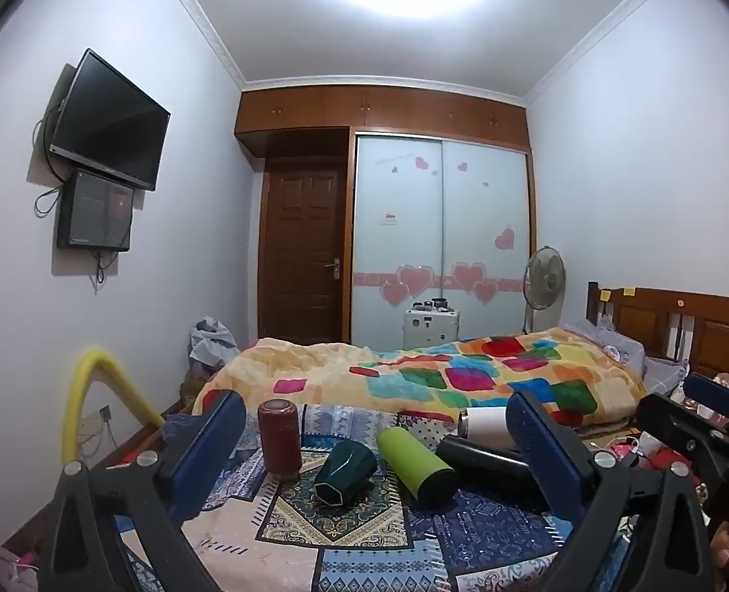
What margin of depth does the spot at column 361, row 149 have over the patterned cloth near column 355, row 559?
2051 mm
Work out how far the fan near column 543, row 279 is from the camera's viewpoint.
1803 mm
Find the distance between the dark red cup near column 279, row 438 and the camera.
395 mm
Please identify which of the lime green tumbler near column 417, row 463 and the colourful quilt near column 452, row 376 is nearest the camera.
the lime green tumbler
